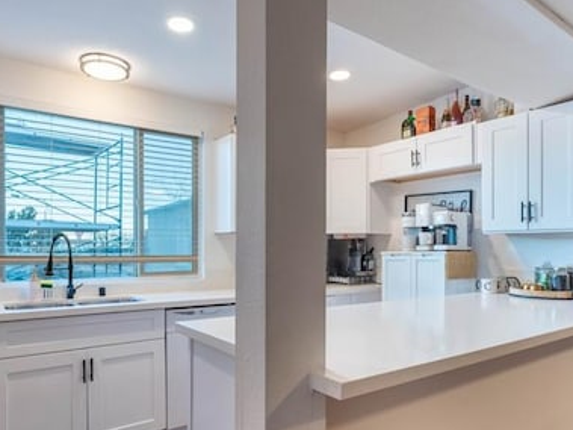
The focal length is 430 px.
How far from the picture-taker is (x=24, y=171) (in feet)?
9.67

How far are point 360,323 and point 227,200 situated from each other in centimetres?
203

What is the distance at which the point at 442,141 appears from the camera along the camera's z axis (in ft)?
11.0

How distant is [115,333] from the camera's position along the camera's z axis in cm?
253

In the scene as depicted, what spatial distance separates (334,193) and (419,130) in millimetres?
894

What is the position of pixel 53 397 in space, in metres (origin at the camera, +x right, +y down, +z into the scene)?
(-1.28, 1.00, 2.30)

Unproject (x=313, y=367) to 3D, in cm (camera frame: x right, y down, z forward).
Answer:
(7, 39, 107)

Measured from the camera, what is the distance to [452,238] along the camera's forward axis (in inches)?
130

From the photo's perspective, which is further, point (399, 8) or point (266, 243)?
point (399, 8)

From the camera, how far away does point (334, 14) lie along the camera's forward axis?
178cm

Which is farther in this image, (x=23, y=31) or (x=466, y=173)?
(x=466, y=173)

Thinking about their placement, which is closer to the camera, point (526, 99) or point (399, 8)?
point (399, 8)

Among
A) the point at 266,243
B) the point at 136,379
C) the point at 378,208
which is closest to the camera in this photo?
the point at 266,243

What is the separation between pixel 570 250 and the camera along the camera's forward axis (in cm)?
280

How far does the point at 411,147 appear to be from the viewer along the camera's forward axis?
3.57 m

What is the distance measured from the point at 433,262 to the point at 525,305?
92 cm

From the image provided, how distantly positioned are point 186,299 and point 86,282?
0.77 metres

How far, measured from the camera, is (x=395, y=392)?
4.38ft

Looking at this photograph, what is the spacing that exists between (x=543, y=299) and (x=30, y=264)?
131 inches

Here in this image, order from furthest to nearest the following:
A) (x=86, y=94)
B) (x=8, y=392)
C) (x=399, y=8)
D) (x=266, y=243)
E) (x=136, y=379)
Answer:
(x=86, y=94)
(x=136, y=379)
(x=8, y=392)
(x=399, y=8)
(x=266, y=243)

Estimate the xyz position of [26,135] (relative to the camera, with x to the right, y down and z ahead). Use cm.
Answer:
(-175, -53, 297)

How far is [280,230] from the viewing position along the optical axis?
1.03 meters

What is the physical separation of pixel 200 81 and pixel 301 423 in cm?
274
